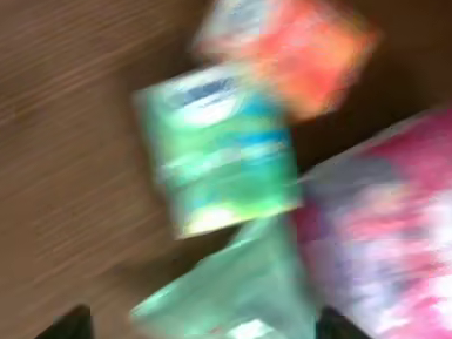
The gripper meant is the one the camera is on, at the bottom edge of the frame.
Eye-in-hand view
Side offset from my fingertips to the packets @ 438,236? right: 11.0 centimeters
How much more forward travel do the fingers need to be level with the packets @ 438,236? approx. 7.9 centimeters
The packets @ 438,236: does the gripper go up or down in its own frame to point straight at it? down
